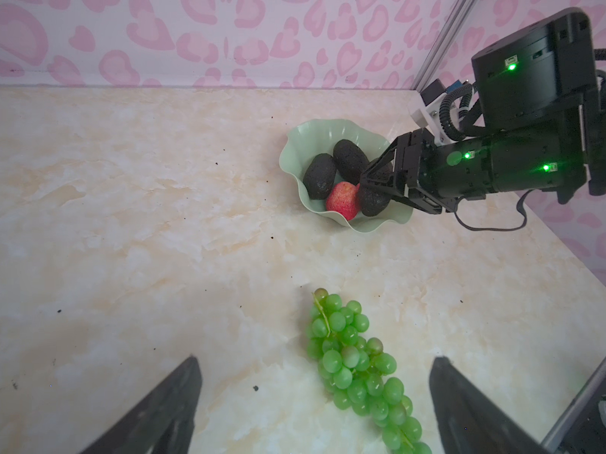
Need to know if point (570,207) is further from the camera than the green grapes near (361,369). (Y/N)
Y
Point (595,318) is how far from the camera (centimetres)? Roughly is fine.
43 cm
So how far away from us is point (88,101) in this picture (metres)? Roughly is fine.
0.43 m
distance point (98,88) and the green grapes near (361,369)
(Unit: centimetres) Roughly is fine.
57 cm
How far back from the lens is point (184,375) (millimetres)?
85 mm
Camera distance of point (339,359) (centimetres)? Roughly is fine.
24 cm
